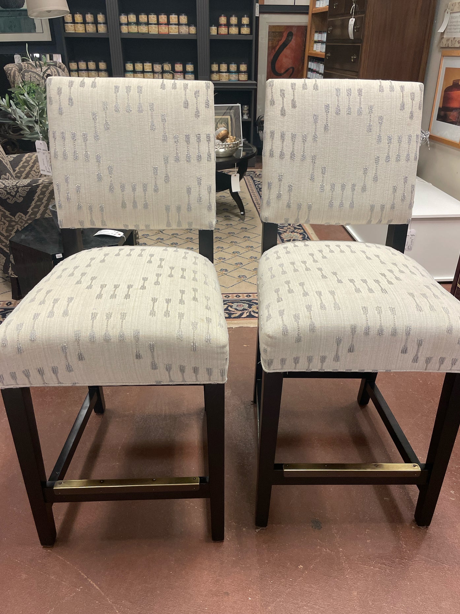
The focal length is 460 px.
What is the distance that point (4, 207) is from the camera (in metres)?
2.15

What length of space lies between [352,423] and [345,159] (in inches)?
31.0

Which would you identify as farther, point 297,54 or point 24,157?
point 297,54

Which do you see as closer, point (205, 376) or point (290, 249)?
point (205, 376)

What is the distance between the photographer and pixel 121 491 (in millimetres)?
983

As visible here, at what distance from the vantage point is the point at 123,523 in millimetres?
1113

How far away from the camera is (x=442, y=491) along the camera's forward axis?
1.20 metres

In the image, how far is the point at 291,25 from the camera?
179 inches

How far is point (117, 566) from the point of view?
1.01m

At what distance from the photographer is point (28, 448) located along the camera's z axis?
94 centimetres

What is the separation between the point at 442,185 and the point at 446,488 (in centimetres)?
195

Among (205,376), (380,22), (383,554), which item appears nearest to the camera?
(205,376)

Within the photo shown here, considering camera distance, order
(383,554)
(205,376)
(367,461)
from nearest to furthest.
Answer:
(205,376) < (383,554) < (367,461)

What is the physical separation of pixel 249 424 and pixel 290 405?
16cm

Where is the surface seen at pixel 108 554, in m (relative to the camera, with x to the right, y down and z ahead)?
(-0.27, 0.56, 1.04)

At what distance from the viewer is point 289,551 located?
3.43ft

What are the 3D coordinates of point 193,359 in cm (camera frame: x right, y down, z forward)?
(-7, 10, 85)

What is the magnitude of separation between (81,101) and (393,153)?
2.48 ft

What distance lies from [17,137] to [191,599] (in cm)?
380

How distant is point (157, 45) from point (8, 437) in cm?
423

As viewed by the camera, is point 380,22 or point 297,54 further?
point 297,54

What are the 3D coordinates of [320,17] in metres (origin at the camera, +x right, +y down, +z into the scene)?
(0.83, -2.65, 4.24)

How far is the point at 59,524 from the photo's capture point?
1.11 m
